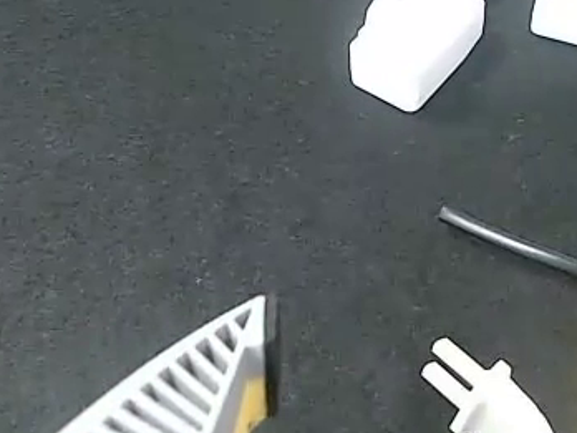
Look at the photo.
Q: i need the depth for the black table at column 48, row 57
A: The range from the camera to the black table at column 48, row 57 is 0.302 m.
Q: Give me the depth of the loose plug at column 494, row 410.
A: The loose plug at column 494, row 410 appears at a camera distance of 0.188 m.
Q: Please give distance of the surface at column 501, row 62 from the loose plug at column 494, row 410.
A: Taking depth into account, the surface at column 501, row 62 and the loose plug at column 494, row 410 are 0.137 m apart.
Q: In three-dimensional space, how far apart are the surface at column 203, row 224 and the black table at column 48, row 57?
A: As the crow flies, the surface at column 203, row 224 to the black table at column 48, row 57 is 0.107 m.
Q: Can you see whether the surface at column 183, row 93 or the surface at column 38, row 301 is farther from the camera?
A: Between the surface at column 183, row 93 and the surface at column 38, row 301, the one lying at greater depth is the surface at column 183, row 93.
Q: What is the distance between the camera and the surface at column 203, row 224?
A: In camera coordinates, the surface at column 203, row 224 has a depth of 0.250 m.
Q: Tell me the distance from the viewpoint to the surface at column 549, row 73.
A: Seen from the camera, the surface at column 549, row 73 lies at a depth of 0.266 m.
